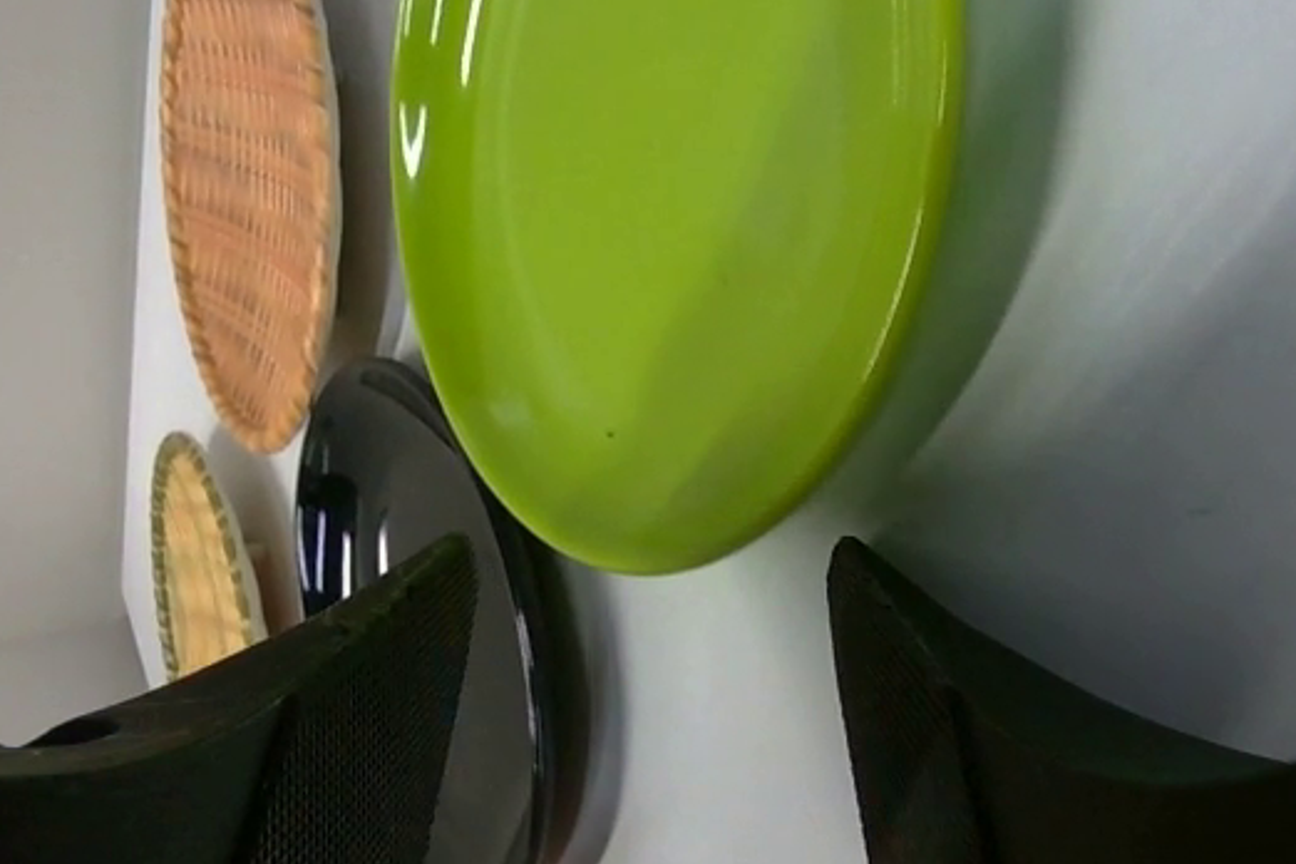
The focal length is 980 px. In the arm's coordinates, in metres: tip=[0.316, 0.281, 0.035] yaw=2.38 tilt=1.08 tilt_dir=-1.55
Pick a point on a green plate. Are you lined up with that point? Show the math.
Green plate: at (676, 73)
Going straight down, the gripper lands at: (699, 554)
Gap right in the picture ~ -0.024 m
Gap up in the picture ~ 0.077 m
Picture right, in the arm's axes = (cos(yaw), sin(yaw)) = (cos(2.38), sin(2.38)) = (-0.724, 0.690)
Picture up, in the arm's axes = (-sin(yaw), cos(yaw)) = (-0.690, -0.724)
Move = gap right * picture right + gap up * picture up = -0.024 * (-0.724, 0.690) + 0.077 * (-0.690, -0.724) = (-0.036, -0.072) m
Target = tip + move = (0.316, 0.281) + (-0.036, -0.072) = (0.280, 0.209) m
Length of the move = sqrt((-0.036)**2 + (-0.072)**2) = 0.080 m
Lined up (within 0.02 m)? 0.080 >= 0.02, so no
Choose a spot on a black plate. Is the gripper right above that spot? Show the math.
Black plate: at (388, 482)
Going straight down, the gripper lands at: (699, 554)
Gap right in the picture ~ -0.139 m
Gap up in the picture ~ -0.015 m (measured parallel to the ground, though from here the point appears above the landing spot)
Picture right, in the arm's axes = (cos(yaw), sin(yaw)) = (cos(2.38), sin(2.38)) = (-0.724, 0.690)
Picture up, in the arm's axes = (-sin(yaw), cos(yaw)) = (-0.690, -0.724)
Move = gap right * picture right + gap up * picture up = -0.139 * (-0.724, 0.690) + (-0.015) * (-0.690, -0.724) = (0.111, -0.085) m
Target = tip + move = (0.316, 0.281) + (0.111, -0.085) = (0.427, 0.196) m
Length of the move = sqrt(0.111**2 + (-0.085)**2) = 0.140 m
Lined up (within 0.02 m)? 0.140 >= 0.02, so no
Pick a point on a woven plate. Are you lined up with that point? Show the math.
Woven plate: at (247, 60)
Going straight down, the gripper lands at: (699, 554)
Gap right in the picture ~ -0.240 m
Gap up in the picture ~ 0.108 m
Picture right, in the arm's axes = (cos(yaw), sin(yaw)) = (cos(2.38), sin(2.38)) = (-0.724, 0.690)
Picture up, in the arm's axes = (-sin(yaw), cos(yaw)) = (-0.690, -0.724)
Move = gap right * picture right + gap up * picture up = -0.240 * (-0.724, 0.690) + 0.108 * (-0.690, -0.724) = (0.099, -0.244) m
Target = tip + move = (0.316, 0.281) + (0.099, -0.244) = (0.415, 0.037) m
Length of the move = sqrt(0.099**2 + (-0.244)**2) = 0.263 m
Lined up (within 0.02 m)? 0.263 >= 0.02, so no
